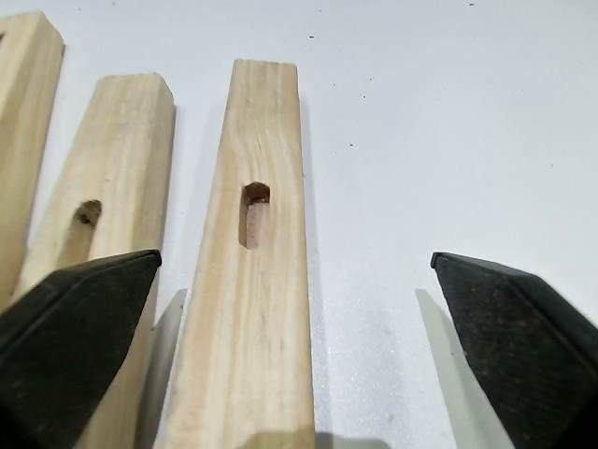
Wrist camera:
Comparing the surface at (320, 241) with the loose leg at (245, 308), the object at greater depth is the surface at (320, 241).
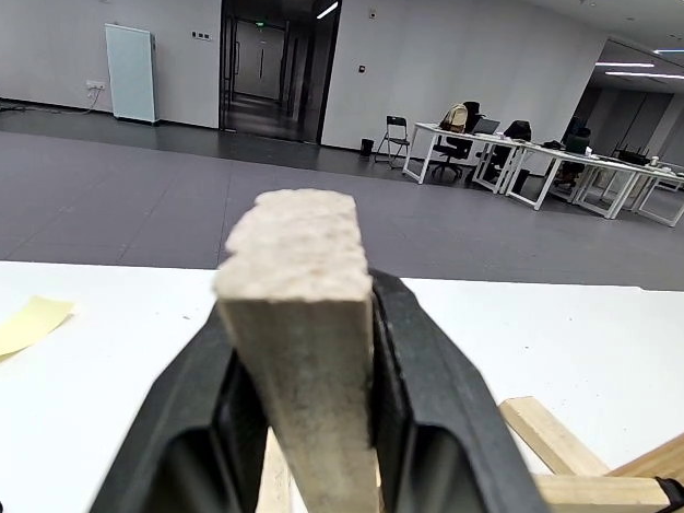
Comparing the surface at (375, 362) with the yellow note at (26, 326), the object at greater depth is the yellow note at (26, 326).
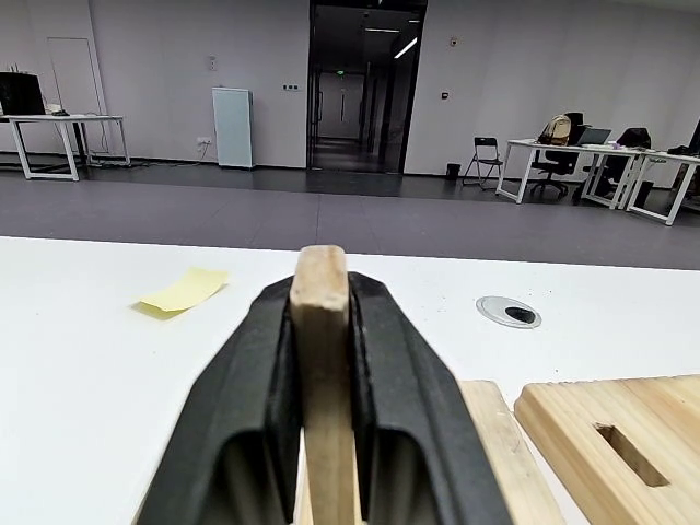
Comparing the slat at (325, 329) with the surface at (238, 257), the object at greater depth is the surface at (238, 257).
